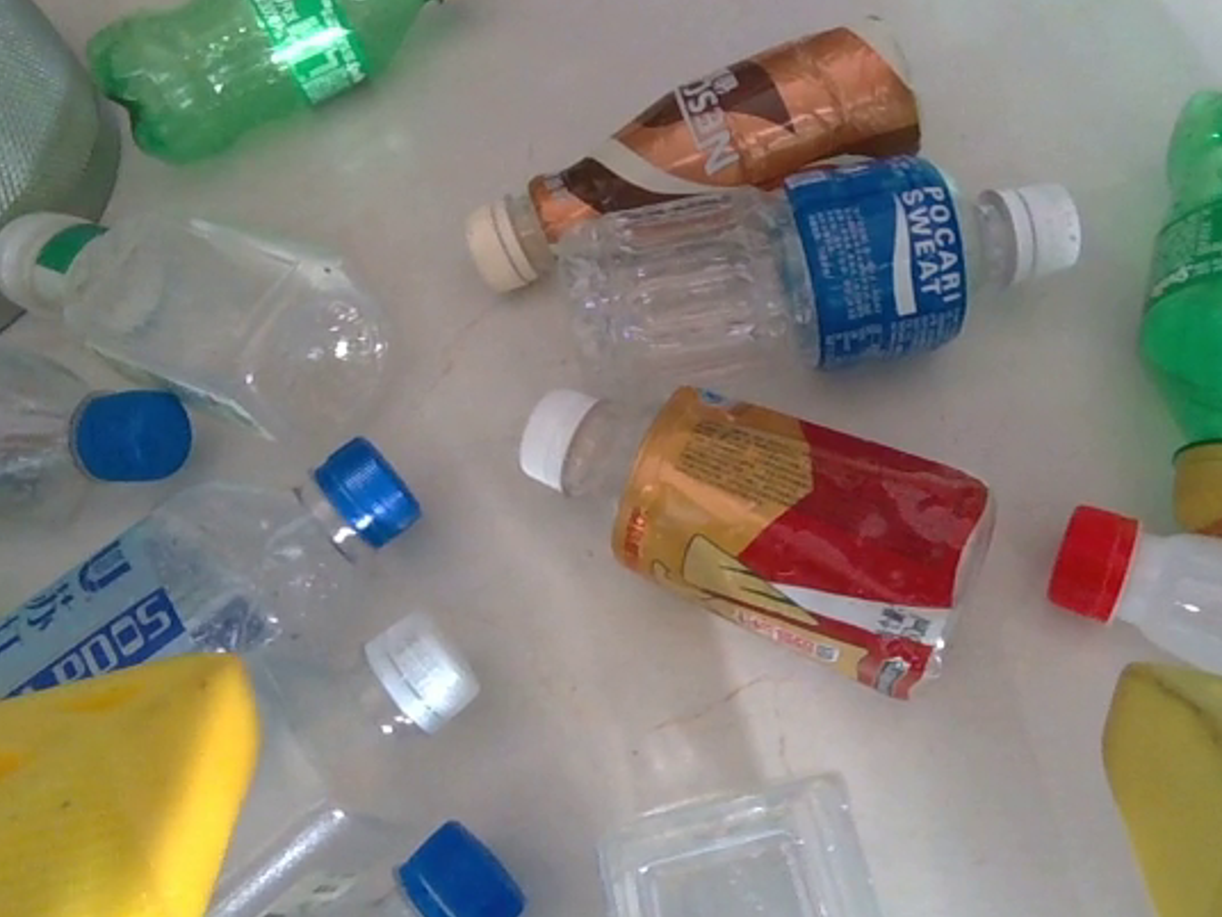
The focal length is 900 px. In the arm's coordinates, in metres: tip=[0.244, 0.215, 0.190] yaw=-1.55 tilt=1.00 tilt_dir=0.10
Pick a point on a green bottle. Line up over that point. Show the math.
Green bottle: at (306, 21)
Going straight down, the gripper lands at: (740, 813)
Gap right in the picture ≈ -0.170 m
Gap up in the picture ≈ 0.294 m
Picture right, in the arm's axes = (cos(yaw), sin(yaw)) = (cos(-1.55), sin(-1.55)) = (0.021, -1.000)
Picture up, in the arm's axes = (-sin(yaw), cos(yaw)) = (1.000, 0.021)
Move = gap right × picture right + gap up × picture up = -0.170 × (0.021, -1.000) + 0.294 × (1.000, 0.021) = (0.290, 0.176) m
Goal = tip + move = (0.244, 0.215) + (0.290, 0.176) = (0.534, 0.391) m
Length of the move = √(0.290² + 0.176²) = 0.339 m
Lined up before moving (within 0.02 m)? 0.339 ≥ 0.02, so no
